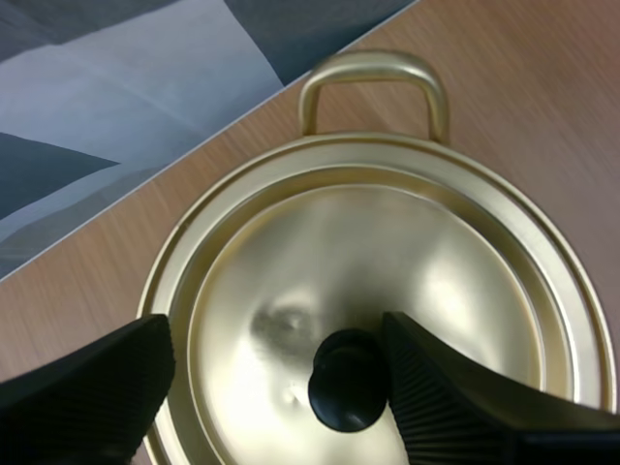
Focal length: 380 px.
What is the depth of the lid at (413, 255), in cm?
14.8
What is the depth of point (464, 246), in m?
0.152
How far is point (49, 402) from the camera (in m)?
0.068
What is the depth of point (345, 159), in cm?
15.0
